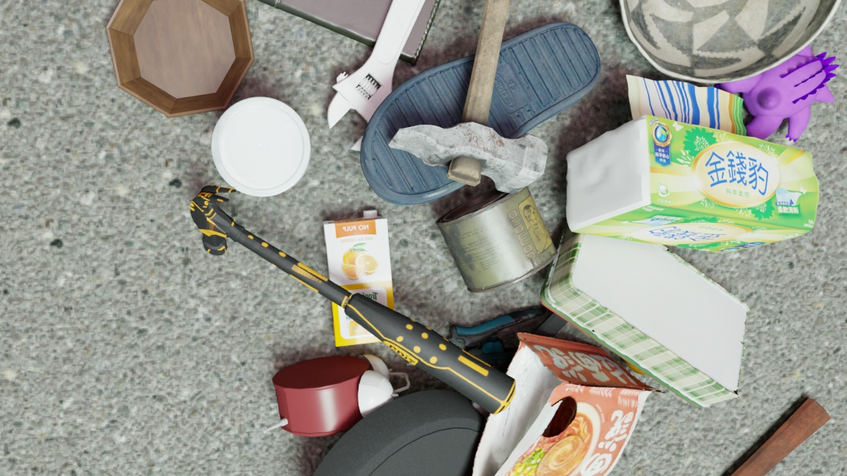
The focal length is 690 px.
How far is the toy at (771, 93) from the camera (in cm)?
65.8
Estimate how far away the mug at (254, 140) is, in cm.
60.6
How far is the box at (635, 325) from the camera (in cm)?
66.1
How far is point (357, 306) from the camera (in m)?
0.576
